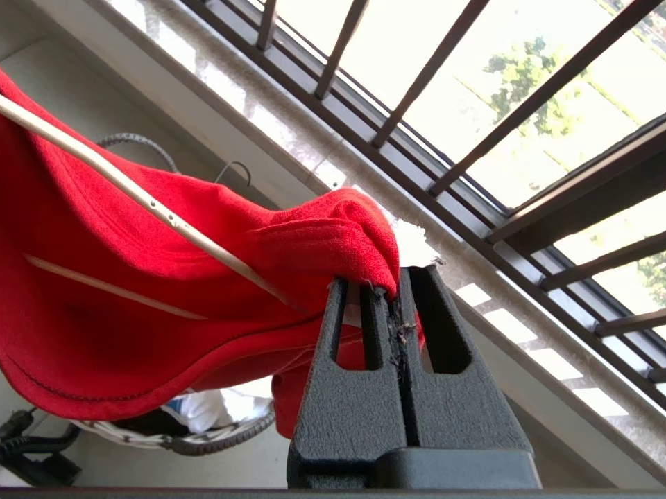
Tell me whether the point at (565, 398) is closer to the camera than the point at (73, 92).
Yes
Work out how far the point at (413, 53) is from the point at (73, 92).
About 30.5 inches
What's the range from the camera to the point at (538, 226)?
About 28.7 inches
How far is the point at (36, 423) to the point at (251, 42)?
About 29.1 inches
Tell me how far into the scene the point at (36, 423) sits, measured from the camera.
About 29.7 inches
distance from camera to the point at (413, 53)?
About 26.9 inches
